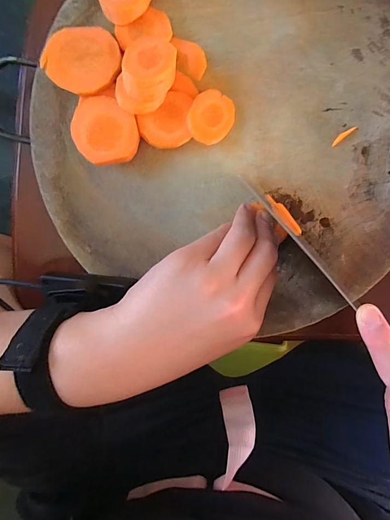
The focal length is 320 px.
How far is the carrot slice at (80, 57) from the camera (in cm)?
24.2
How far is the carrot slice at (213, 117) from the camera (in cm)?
25.7
